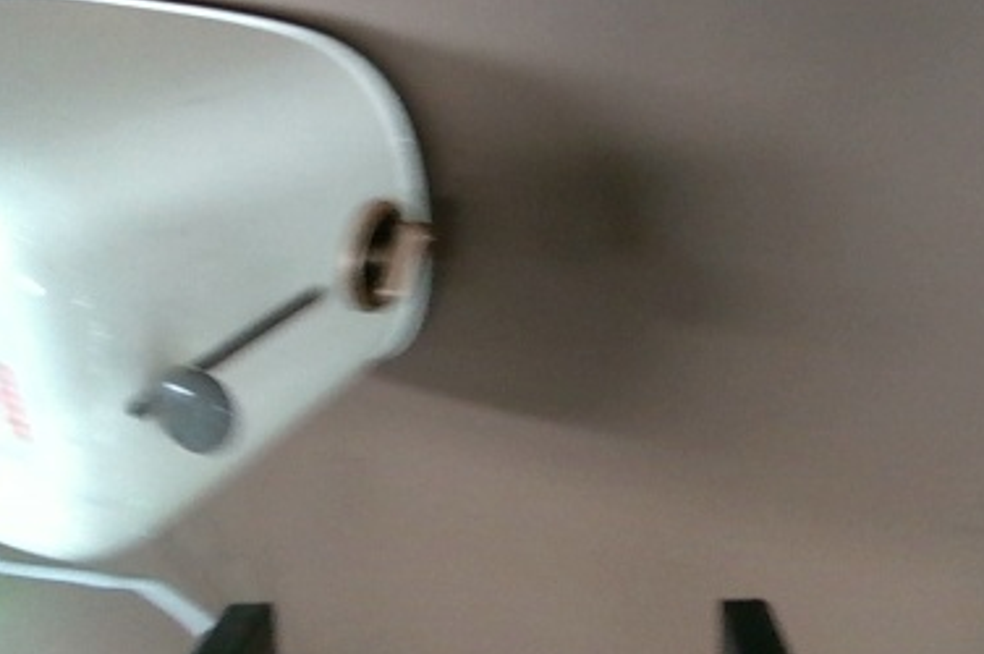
Operator: how do i move the hand so it points straight at the toaster at (90, 255), left/right and up/down
Robot: 11.0 cm left; 4.4 cm up
Operator: Ignoring left-right and up-down, how far ahead of the fingers along the gripper's pointing direction is the toaster at (90, 255)?
Robot: 10.0 cm
